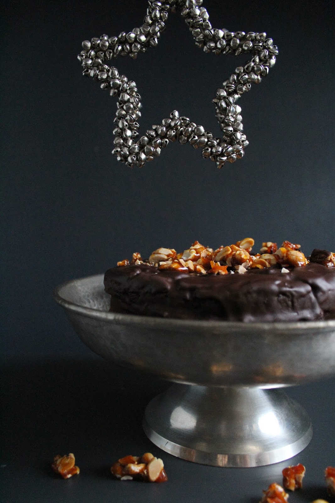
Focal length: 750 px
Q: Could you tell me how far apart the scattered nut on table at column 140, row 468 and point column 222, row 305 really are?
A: Approximately 0.131 meters.
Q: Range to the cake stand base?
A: That's 0.575 meters.
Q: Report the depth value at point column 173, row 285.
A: Roughly 0.545 meters from the viewpoint.
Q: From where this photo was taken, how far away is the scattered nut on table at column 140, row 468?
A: The depth is 0.537 meters.
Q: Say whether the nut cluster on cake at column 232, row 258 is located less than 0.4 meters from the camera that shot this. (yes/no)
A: no
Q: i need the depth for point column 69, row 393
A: It's about 0.675 meters away.
